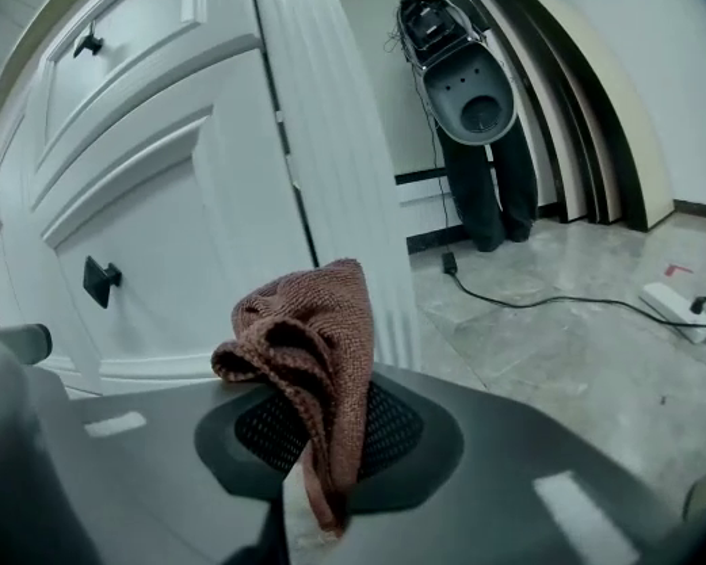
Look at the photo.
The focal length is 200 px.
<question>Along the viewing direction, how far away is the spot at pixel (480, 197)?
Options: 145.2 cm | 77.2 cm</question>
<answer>77.2 cm</answer>
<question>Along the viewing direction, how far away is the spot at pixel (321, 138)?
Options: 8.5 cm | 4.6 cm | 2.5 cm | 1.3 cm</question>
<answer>8.5 cm</answer>
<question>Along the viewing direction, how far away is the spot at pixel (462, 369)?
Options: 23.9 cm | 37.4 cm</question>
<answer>37.4 cm</answer>
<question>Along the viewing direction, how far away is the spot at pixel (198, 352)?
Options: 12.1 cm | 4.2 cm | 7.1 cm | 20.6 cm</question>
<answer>12.1 cm</answer>
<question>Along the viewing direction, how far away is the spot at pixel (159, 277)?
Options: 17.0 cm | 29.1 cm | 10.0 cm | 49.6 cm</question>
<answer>10.0 cm</answer>
